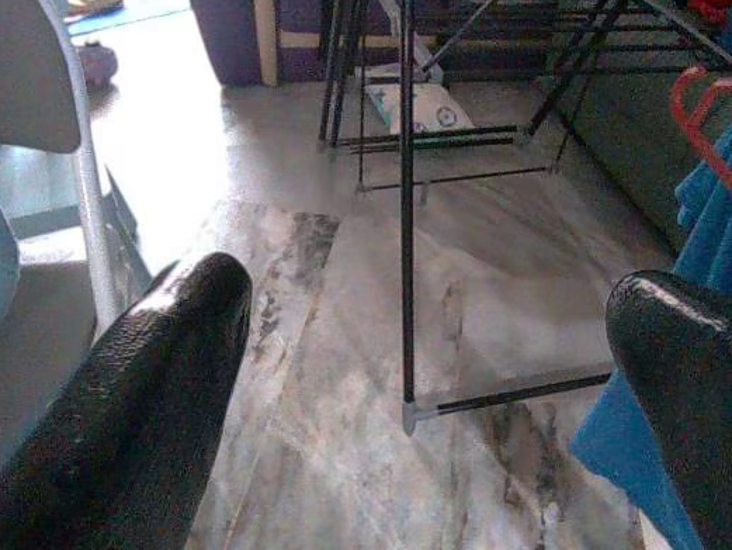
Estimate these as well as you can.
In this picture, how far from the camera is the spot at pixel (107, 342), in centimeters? approximately 7.2 centimeters
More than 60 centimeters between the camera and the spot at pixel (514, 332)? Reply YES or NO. YES
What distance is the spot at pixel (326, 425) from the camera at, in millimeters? approximately 913 millimeters
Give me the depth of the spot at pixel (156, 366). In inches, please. approximately 2.8 inches
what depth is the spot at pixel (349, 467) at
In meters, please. approximately 0.870 meters
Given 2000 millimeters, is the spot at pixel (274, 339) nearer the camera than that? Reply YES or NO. YES
